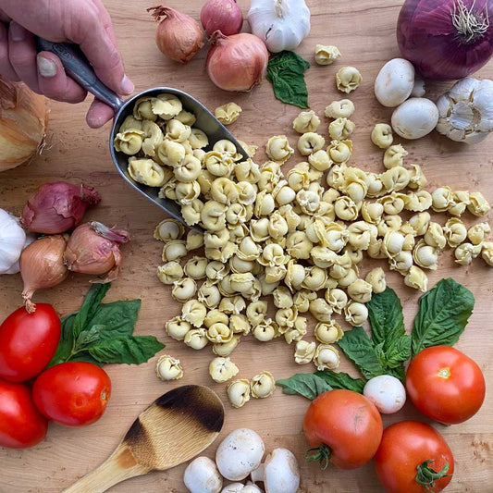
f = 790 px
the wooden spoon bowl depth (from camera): 63.1 cm.
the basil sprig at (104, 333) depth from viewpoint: 63.8 cm.
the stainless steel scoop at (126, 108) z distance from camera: 59.0 cm.
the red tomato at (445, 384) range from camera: 60.8 cm.
